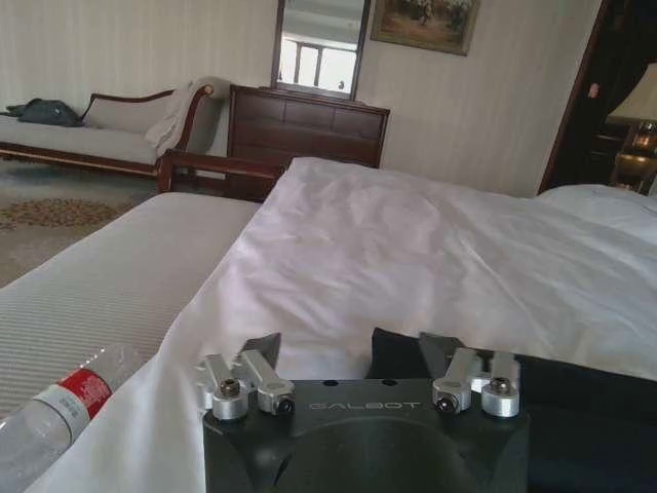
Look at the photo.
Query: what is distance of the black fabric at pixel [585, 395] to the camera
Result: 0.36 metres
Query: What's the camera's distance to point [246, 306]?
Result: 0.45 metres
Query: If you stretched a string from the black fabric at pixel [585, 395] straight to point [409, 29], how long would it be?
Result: 3.43 metres
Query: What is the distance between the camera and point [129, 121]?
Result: 3.21 metres
